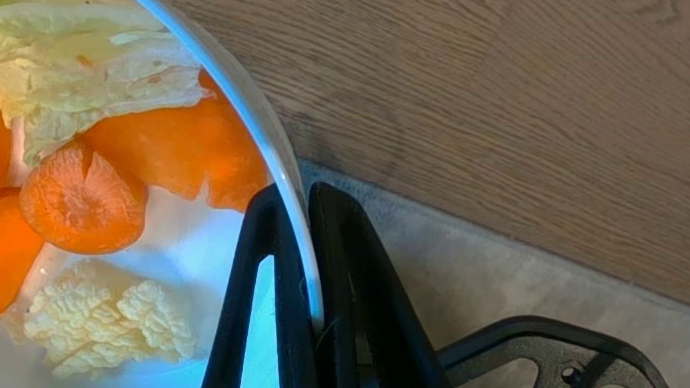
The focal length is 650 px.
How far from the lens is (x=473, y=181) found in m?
0.737

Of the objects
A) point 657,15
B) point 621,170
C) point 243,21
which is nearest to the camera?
point 243,21

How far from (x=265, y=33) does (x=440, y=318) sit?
412 millimetres

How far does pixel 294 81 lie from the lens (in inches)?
25.67

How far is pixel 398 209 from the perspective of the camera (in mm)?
736

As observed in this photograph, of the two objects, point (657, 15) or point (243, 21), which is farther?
point (657, 15)

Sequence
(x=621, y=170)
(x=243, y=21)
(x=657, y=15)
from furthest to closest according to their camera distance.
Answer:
1. (x=621, y=170)
2. (x=657, y=15)
3. (x=243, y=21)

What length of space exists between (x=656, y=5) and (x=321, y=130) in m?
0.346

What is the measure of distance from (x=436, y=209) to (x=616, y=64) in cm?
23.1

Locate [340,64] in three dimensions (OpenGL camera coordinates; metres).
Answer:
(-0.007, 0.128, -0.652)

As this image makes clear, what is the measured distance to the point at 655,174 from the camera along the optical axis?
2.523 ft

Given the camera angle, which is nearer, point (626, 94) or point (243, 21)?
point (243, 21)

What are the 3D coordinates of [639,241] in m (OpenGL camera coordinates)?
(0.342, -0.057, -0.810)

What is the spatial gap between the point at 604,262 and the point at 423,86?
1.081ft

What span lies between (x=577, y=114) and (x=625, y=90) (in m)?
0.052

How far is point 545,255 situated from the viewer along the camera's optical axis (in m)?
0.798

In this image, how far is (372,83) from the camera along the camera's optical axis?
2.186 feet

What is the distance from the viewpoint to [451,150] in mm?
715

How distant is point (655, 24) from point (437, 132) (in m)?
0.232

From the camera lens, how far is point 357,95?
26.38 inches

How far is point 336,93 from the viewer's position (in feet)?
2.182

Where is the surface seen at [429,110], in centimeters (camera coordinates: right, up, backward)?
(8.4, 8.6, -69.0)
